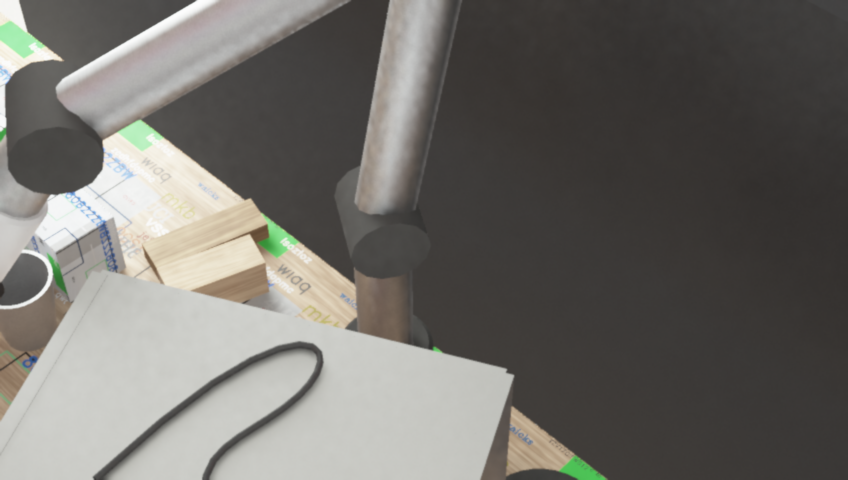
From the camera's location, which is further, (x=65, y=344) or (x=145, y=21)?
(x=145, y=21)

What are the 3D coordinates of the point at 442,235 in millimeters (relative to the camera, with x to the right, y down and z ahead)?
(20, -5, 1483)

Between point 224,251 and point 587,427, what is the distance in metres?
0.442

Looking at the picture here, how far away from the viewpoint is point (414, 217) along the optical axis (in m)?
1.106

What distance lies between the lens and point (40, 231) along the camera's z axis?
1295 mm

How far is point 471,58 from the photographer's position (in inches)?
49.94

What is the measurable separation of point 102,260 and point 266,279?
157mm

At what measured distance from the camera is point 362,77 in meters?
1.422

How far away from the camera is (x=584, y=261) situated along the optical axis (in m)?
1.319

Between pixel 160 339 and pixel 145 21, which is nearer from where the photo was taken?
pixel 160 339

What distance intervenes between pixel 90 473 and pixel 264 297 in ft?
1.707

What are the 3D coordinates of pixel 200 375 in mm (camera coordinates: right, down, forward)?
(-140, 85, 875)

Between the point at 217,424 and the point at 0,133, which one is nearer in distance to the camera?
the point at 217,424

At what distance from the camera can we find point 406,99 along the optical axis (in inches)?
39.82

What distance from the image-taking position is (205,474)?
82.2 centimetres

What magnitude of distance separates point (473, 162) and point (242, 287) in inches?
9.98

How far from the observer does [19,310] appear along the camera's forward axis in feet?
4.062
